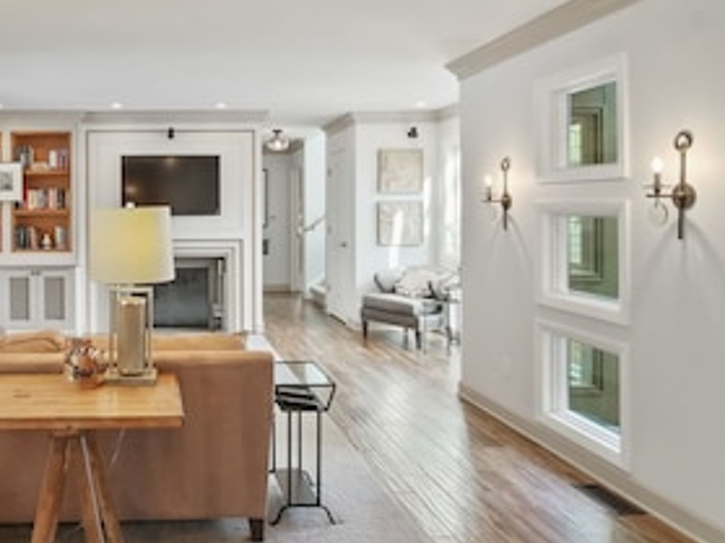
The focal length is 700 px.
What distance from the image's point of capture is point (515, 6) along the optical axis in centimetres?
391

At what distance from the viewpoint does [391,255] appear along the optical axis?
849cm

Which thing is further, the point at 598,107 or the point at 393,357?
the point at 393,357

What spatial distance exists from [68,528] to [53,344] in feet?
2.66

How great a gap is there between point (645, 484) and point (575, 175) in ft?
5.06

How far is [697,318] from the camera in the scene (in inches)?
133

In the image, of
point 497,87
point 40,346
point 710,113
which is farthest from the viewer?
point 497,87

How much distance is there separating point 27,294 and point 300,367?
4.27m

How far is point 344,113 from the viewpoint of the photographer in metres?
8.07

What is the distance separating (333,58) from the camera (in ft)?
16.3

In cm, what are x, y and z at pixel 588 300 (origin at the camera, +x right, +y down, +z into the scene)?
(112, 13, 418)

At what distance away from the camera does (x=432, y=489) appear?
377cm

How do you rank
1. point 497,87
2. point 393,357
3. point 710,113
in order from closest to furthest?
point 710,113, point 497,87, point 393,357

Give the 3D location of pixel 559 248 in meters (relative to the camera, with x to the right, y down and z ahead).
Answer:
(1.06, -0.16, 4.45)

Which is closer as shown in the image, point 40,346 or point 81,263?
point 40,346

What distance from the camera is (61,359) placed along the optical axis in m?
2.57

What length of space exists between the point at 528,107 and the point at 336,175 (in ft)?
15.5

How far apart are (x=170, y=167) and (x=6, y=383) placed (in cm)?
517

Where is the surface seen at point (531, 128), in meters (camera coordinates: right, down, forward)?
(0.94, -0.88, 4.52)

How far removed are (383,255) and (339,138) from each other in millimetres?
1609

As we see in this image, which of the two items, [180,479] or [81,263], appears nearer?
[180,479]

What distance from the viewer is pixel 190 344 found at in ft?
9.66

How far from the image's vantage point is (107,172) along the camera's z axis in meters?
7.08
